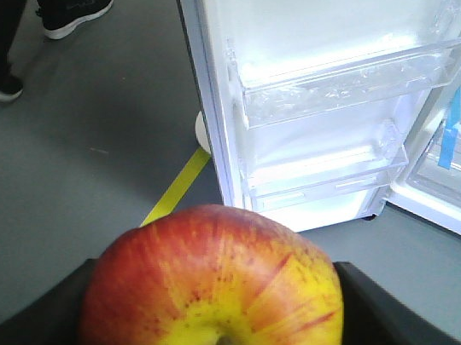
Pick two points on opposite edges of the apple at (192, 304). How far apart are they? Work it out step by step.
Physical size ≈ 5.9 cm
Opposite edges: (83, 304), (341, 304)
Size in the image = 341 − 83 = 258 px
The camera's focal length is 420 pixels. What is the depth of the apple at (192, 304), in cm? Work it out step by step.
Distance from the camera = focal length × physical size ÷ size in the image = 420 × 5.9 ÷ 258 = 9.6 cm
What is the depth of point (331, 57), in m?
0.56
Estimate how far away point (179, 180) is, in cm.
128.3
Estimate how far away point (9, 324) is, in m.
0.09
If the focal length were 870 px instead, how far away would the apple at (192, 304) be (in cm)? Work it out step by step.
Distance from the camera = focal length × physical size ÷ size in the image = 870 × 5.9 ÷ 258 = 19.9 cm
